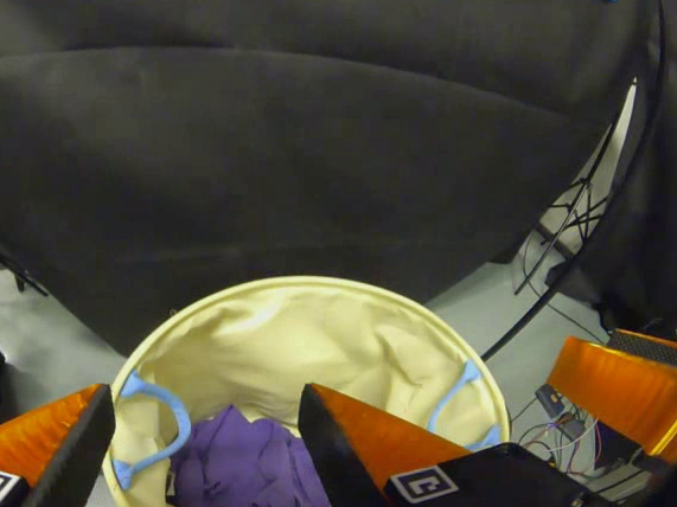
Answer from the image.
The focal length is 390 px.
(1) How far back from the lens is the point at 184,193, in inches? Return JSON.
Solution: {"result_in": 19}
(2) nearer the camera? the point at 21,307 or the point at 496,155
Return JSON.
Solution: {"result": "point at 496,155"}
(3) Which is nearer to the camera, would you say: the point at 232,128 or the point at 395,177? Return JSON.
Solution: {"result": "point at 232,128"}
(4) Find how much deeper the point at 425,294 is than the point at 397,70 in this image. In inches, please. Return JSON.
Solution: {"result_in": 16}
